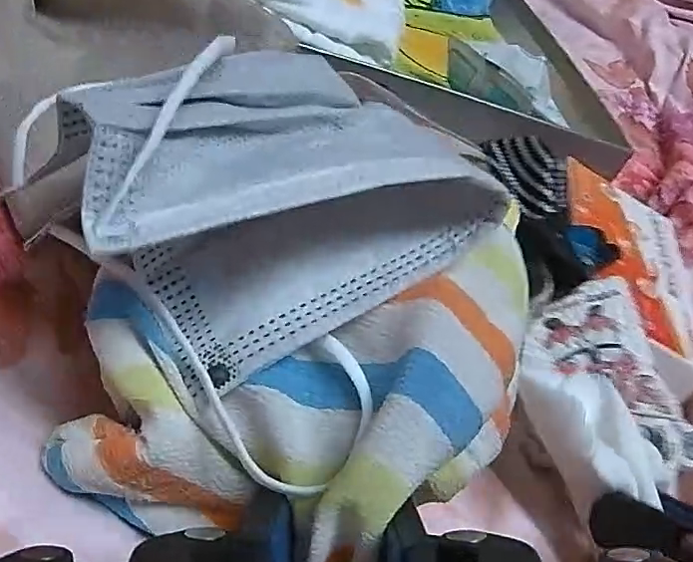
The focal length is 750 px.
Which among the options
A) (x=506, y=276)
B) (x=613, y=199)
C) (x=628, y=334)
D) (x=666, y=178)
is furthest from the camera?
(x=666, y=178)

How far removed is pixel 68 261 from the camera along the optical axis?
224 millimetres

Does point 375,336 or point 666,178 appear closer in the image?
point 375,336

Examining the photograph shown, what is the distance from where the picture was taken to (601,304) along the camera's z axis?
28.3cm

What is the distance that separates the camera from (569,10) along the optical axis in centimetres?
63.9

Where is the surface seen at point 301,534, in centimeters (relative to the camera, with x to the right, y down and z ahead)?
(-0.8, 4.6, 13.1)

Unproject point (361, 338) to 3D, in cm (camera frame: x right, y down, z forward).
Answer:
(0.3, 1.1, 14.6)

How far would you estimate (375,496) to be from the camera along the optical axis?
127mm

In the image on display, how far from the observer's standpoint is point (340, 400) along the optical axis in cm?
14.1

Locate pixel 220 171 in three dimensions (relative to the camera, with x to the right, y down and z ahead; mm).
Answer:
(-23, -20, 134)

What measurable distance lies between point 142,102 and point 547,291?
7.36 inches

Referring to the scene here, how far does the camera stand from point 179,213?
126mm

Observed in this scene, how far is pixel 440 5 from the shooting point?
557 millimetres

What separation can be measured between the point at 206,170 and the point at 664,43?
0.576 m

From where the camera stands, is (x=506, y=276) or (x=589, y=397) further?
(x=589, y=397)

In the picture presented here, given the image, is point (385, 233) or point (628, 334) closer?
point (385, 233)

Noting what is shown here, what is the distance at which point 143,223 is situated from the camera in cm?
12.4

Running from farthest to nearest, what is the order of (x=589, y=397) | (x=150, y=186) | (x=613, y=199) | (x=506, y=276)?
(x=613, y=199)
(x=589, y=397)
(x=506, y=276)
(x=150, y=186)

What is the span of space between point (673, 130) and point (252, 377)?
49.6cm

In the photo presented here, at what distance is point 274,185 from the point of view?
13.0cm

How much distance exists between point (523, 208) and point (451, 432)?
148mm

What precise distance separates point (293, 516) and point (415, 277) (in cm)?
5.1

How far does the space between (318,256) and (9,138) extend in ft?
0.440
